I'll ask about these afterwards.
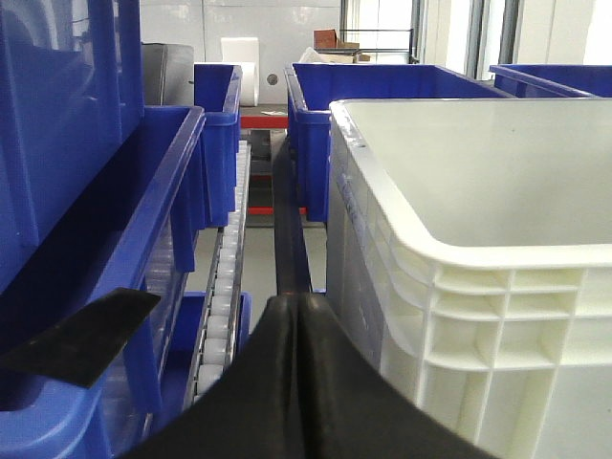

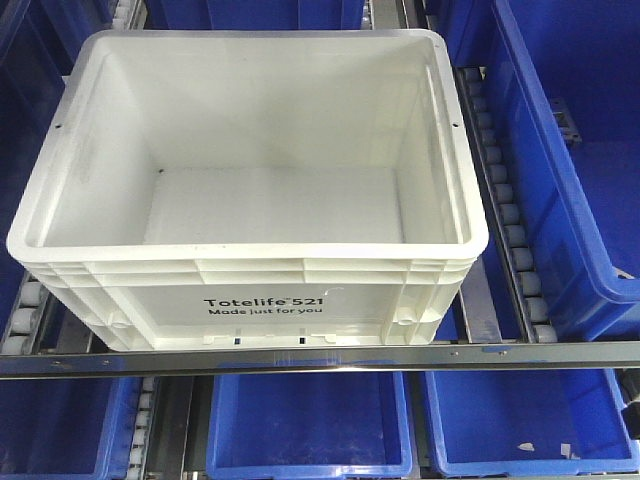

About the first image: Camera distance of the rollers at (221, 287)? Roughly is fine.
Approximately 0.56 metres.

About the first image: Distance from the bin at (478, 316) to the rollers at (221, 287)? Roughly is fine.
Approximately 0.42 metres.

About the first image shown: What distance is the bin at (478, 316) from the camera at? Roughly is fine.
Approximately 0.18 metres.

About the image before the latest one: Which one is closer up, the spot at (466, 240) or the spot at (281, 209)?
The spot at (466, 240).

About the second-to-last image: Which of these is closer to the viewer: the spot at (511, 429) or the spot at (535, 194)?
The spot at (511, 429).

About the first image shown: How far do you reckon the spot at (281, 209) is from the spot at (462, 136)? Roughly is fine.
Approximately 0.28 metres.

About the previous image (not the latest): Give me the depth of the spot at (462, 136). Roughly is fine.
Approximately 0.47 metres.

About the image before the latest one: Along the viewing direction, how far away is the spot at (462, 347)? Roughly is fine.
Approximately 0.19 metres.

